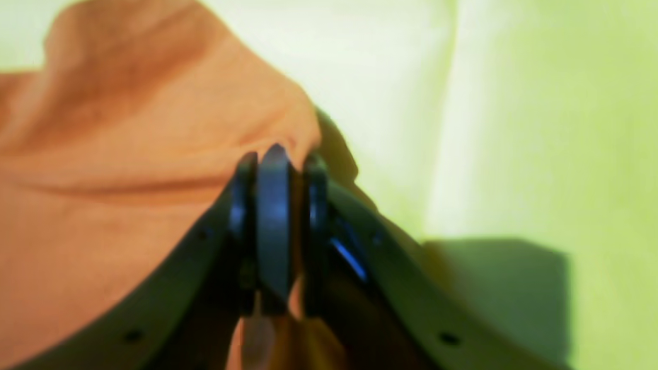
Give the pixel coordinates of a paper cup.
I can't answer that: there isn't a paper cup in the photo.
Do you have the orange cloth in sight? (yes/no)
yes
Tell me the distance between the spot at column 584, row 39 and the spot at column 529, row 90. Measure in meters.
0.027 metres
